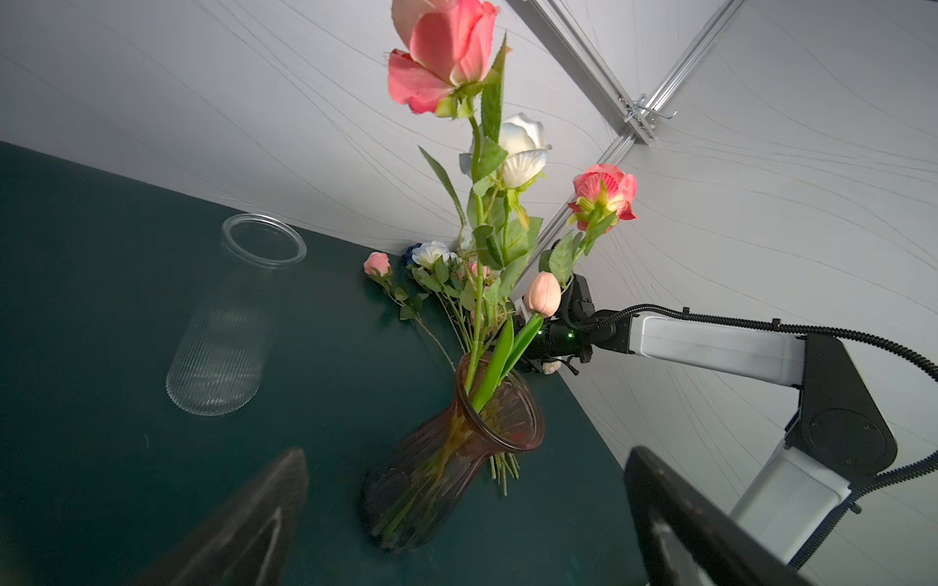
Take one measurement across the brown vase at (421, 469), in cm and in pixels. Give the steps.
Actual size ≈ 22.1 cm
Edges: (364, 519), (524, 381)
Apparent size = √((524 - 364)² + (519 - 381)²) = 211 px
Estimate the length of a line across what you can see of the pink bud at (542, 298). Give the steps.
Actual size ≈ 4.0 cm
Edges: (536, 313), (554, 276)
Apparent size = √((554 - 536)² + (313 - 276)²) = 41 px
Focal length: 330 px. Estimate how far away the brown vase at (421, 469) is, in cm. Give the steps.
Distance = focal length × actual size / apparent size = 330 × 22.1 / 211 = 34.6 cm
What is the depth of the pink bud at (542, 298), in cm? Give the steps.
Distance = focal length × actual size / apparent size = 330 × 4.0 / 41 = 32.2 cm
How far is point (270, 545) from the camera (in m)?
0.08
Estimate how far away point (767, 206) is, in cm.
67.5
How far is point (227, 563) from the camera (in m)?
0.06
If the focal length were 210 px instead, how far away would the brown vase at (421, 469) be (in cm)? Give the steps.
Distance = focal length × actual size / apparent size = 210 × 22.1 / 211 = 22.0 cm
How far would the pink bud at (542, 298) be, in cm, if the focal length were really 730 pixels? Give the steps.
Distance = focal length × actual size / apparent size = 730 × 4.0 / 41 = 71.2 cm
